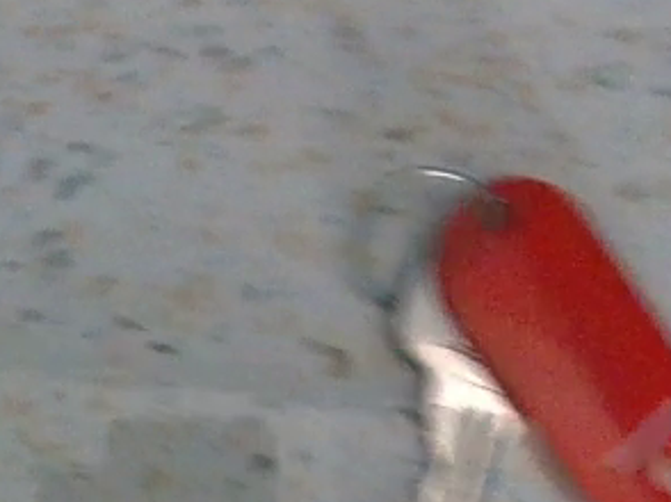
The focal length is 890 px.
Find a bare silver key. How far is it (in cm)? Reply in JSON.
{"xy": [466, 414], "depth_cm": 11.1}
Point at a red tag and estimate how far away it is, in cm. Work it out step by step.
Pixel: (553, 316)
Edges: (516, 407), (649, 310)
Span in the image = √((649 - 516)² + (407 - 310)²) = 165 px
Actual span ≈ 2.1 cm
Distance = focal length × actual span / span in the image = 890 × 2.1 / 165 = 11.3 cm
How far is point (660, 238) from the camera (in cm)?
11.6
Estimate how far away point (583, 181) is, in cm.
11.6
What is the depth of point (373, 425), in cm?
11.0
